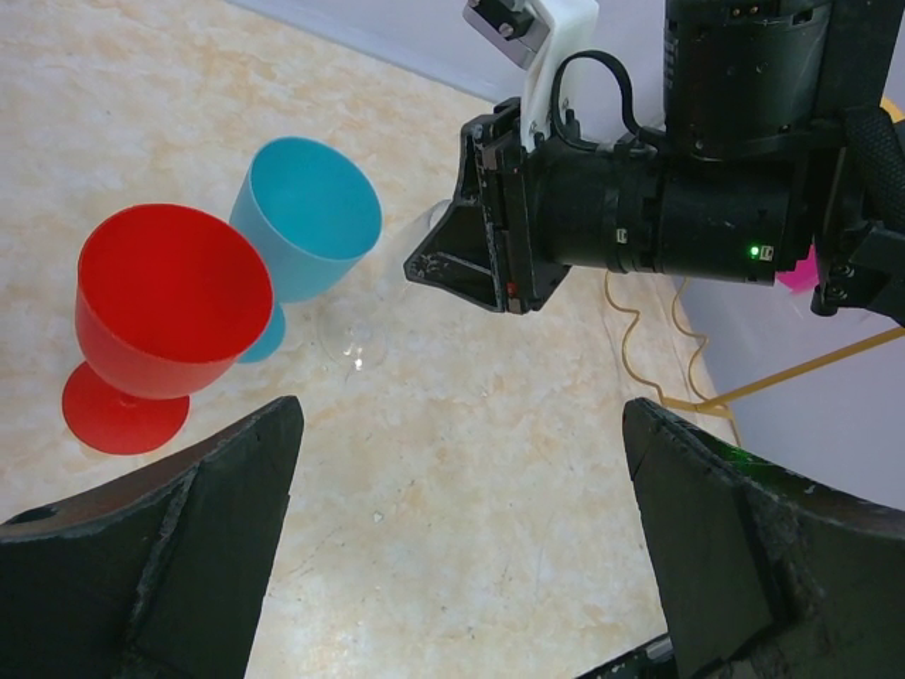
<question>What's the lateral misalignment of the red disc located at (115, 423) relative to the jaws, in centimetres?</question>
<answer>left by 22.4</answer>
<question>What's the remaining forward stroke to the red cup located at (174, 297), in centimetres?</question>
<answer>13.0</answer>
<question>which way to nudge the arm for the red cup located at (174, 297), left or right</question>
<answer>left</answer>
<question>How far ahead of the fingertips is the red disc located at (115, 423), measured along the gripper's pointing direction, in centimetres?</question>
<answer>10.3</answer>
